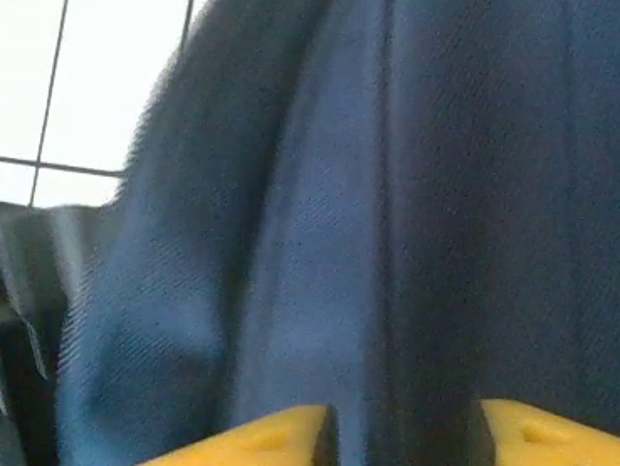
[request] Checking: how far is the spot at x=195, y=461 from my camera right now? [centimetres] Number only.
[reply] 7.7
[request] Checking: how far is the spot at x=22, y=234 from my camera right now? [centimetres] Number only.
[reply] 14.5
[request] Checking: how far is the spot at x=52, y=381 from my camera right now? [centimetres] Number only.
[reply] 14.9
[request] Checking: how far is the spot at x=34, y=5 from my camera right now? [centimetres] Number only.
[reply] 40.3
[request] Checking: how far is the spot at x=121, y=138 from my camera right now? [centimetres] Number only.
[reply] 35.0
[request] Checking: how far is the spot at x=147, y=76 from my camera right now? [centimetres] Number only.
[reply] 34.2
